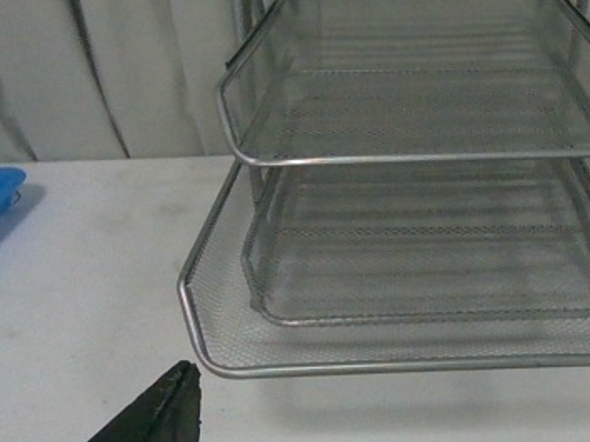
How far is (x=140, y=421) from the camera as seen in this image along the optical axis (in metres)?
0.087

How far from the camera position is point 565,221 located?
579 millimetres

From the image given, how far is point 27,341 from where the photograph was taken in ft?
1.783

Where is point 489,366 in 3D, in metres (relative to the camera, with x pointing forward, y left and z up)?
(0.328, -0.098, -0.074)

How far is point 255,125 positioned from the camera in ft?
1.550

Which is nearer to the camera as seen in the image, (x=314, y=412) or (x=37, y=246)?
(x=314, y=412)

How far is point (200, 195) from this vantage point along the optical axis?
28.23 inches

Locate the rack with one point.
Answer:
(424,157)

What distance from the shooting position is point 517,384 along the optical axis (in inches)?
17.51

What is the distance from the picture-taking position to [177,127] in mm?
764

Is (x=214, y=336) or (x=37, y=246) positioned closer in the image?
(x=214, y=336)

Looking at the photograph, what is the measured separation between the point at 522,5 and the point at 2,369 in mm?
574

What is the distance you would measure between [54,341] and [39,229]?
0.180m

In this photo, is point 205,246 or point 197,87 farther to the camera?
point 197,87

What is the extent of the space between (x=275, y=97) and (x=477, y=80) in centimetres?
22.2

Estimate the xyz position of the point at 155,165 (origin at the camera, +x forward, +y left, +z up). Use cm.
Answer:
(78.6, 15.6, 6.3)

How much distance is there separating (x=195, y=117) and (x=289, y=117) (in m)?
0.191

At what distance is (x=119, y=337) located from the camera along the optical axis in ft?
1.759
